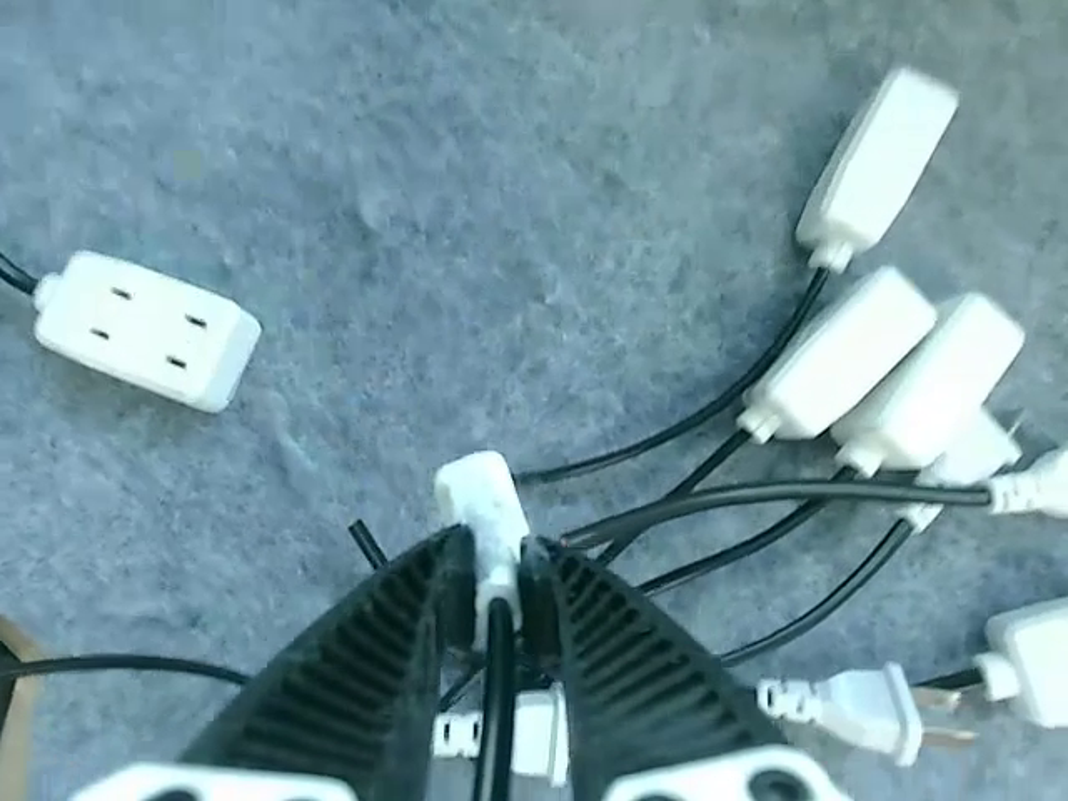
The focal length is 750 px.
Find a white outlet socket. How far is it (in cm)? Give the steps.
Pixel: (147, 332)
Edge pixels: (37, 287), (245, 365)
Size in pixels = √((245 - 37)² + (365 - 287)²) = 222 px
Actual size ≈ 6.0 cm
Depth = focal length · actual size / size in pixels = 750 · 6.0 / 222 = 20.3 cm
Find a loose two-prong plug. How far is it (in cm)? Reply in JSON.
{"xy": [860, 708], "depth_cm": 19.0}
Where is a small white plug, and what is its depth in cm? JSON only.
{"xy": [474, 496], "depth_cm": 14.4}
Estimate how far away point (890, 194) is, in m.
0.21
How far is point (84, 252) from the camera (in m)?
0.20
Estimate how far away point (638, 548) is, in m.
0.22
